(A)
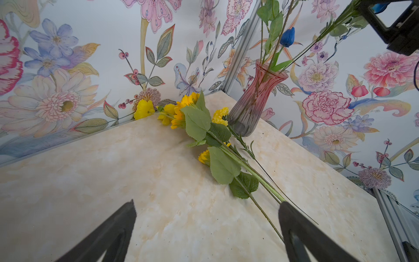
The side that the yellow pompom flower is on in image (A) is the left.
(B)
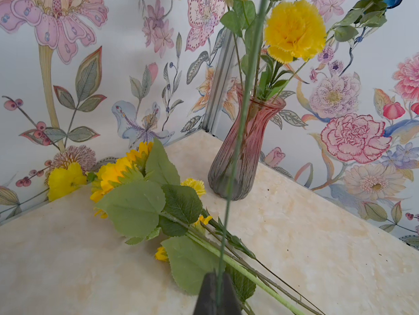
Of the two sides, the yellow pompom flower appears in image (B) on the right.
